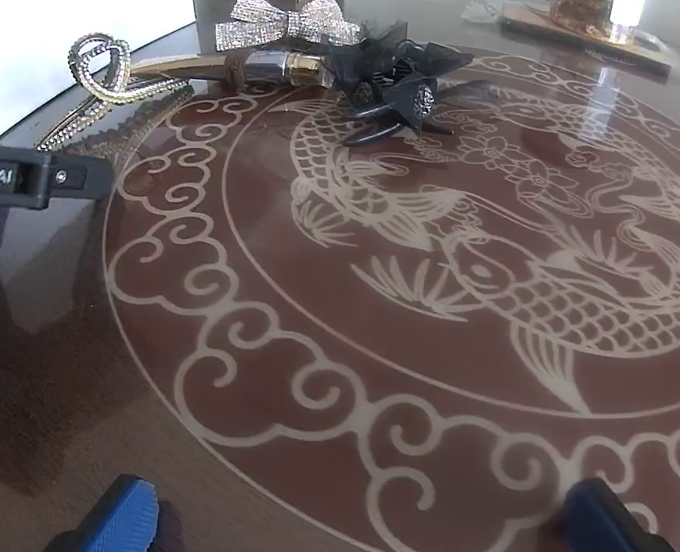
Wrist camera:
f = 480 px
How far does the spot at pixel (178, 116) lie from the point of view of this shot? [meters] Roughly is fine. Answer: The spot at pixel (178, 116) sits about 0.26 m away.
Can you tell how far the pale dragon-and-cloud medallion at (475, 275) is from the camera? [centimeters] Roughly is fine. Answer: The pale dragon-and-cloud medallion at (475, 275) sits about 16 cm away.
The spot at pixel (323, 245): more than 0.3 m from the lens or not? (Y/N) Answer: N
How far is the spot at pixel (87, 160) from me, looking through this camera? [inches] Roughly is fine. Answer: I'd say 7 in.
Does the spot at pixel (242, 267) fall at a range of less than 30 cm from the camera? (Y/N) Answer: Y
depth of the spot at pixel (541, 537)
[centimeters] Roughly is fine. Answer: Its depth is about 10 cm.
